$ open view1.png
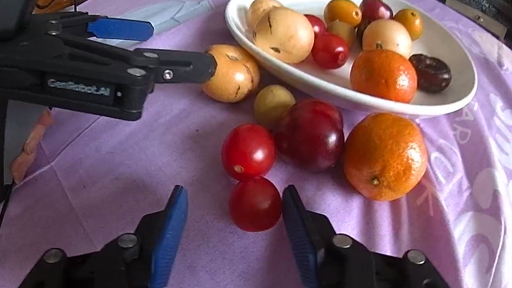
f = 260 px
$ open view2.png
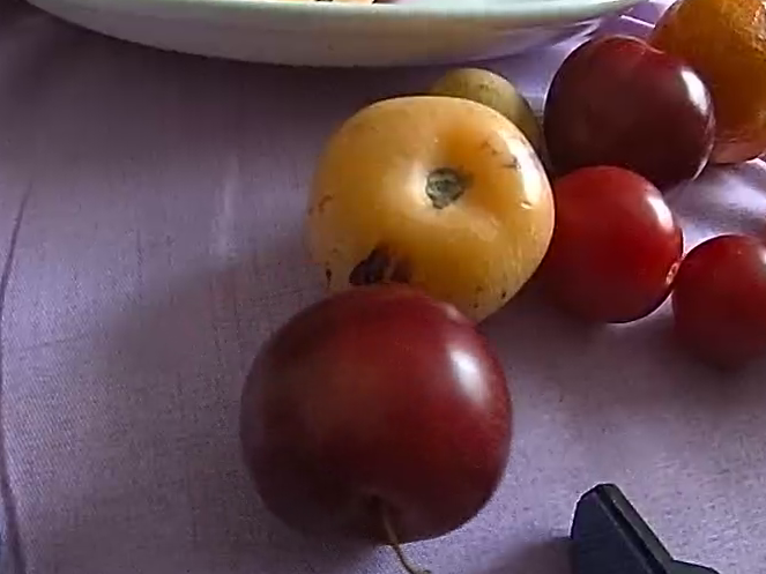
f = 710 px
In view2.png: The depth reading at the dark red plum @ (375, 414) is 91 mm.
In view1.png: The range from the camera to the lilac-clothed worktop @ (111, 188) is 147 mm.
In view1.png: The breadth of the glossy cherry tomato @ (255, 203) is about 25 mm.
